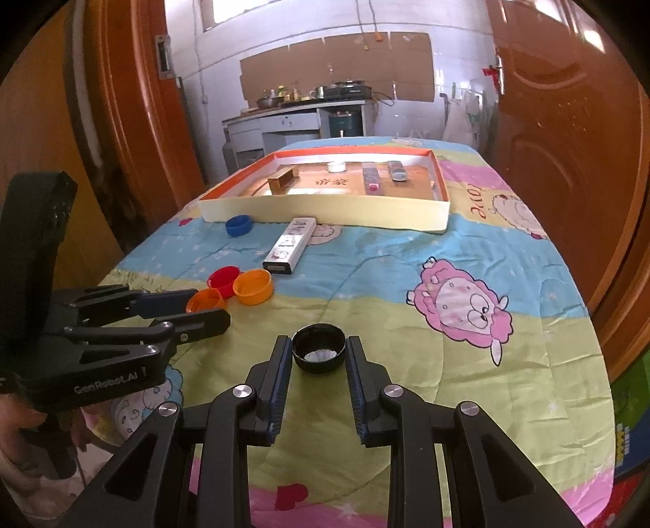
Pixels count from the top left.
Prompt: The spot at [306, 143] is how far from the camera? I need it in inches. No need to be exact.
Response: 26

Prompt: The spot at [368, 188] is how far from the camera? I need it in inches. No need to be exact.
Response: 11

Prompt: The spot at [200, 401] is how far from the camera? I need it in inches. No need to be exact.
Response: 5

Prompt: The spot at [430, 290] is how far from the camera? I need it in inches. No need to be exact.
Response: 7

Prompt: The spot at [291, 350] is how far from the camera? I need it in inches. No need to be exact.
Response: 5

